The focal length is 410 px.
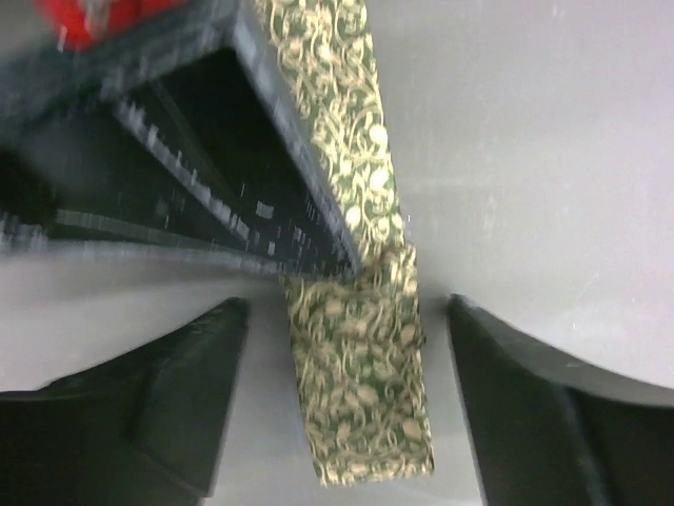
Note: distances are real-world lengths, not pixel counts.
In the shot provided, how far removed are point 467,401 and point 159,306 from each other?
11.3 cm

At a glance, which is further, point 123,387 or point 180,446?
point 180,446

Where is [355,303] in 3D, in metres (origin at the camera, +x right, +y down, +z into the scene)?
(0.004, 0.016, 0.132)

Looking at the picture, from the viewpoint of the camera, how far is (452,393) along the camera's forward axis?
15.8 cm

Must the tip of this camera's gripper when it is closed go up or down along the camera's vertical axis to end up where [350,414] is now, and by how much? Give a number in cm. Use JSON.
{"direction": "down", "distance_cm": 3.5}

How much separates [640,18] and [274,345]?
0.554 feet

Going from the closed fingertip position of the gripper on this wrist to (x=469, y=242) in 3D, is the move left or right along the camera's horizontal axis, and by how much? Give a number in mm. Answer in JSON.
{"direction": "right", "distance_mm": 45}

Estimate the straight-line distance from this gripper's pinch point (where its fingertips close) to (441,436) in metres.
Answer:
0.067

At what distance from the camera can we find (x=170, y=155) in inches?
3.09

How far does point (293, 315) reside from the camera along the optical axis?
5.42 inches

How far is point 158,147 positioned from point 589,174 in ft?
0.456

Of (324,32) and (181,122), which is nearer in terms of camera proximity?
(181,122)

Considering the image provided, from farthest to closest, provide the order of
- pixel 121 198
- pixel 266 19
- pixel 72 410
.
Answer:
pixel 266 19 → pixel 121 198 → pixel 72 410

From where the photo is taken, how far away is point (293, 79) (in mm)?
137

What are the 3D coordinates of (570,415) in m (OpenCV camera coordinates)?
(0.038, 0.027, 0.067)

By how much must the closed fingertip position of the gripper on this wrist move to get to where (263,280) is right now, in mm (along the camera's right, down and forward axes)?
(-30, -9, 2)

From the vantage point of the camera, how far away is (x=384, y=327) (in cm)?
13.1

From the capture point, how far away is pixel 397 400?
13.5cm

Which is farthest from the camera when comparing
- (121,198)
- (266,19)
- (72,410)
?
(266,19)

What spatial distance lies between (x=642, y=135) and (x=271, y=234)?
0.133 meters

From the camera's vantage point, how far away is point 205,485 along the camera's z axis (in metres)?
0.110

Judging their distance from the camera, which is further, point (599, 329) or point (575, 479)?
point (599, 329)

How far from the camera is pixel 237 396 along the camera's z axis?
0.522 feet

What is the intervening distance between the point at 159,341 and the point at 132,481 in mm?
35

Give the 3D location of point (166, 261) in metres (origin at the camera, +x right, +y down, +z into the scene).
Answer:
(-0.064, 0.003, 0.150)

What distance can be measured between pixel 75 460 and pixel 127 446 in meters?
0.012

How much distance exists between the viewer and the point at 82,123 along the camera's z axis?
74mm
